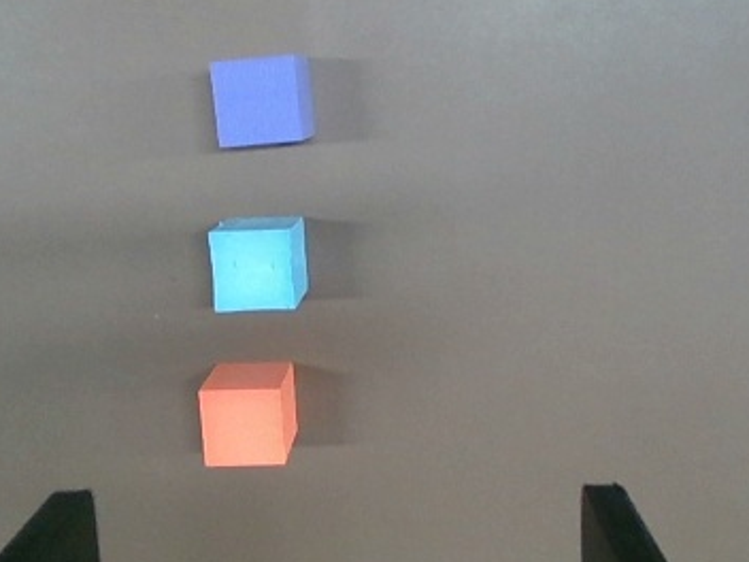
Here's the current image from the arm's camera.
left or right from the jaws to the blue block at (258,262) ... left
remaining stroke from fingertips to the blue block at (258,262) (metres) ... 0.425
